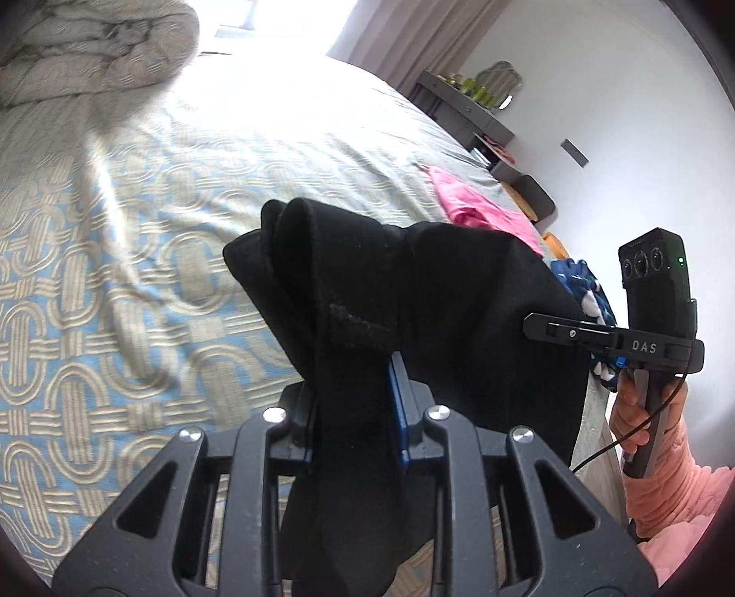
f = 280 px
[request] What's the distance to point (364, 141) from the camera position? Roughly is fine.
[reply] Depth: 46cm.
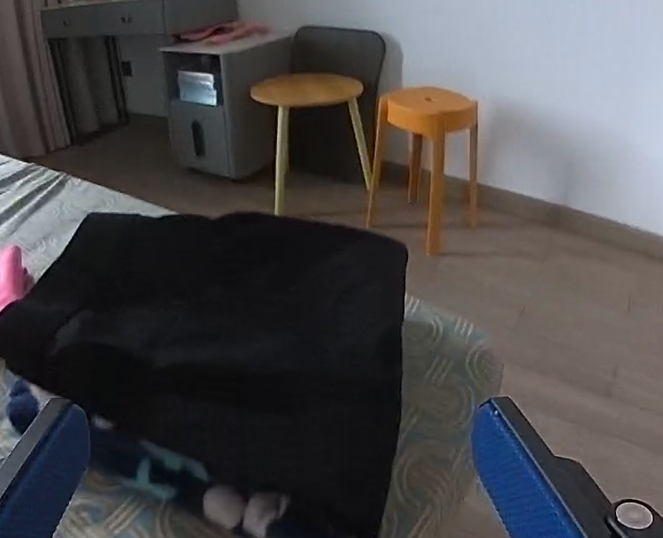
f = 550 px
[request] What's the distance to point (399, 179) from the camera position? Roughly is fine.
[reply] Depth: 207cm.
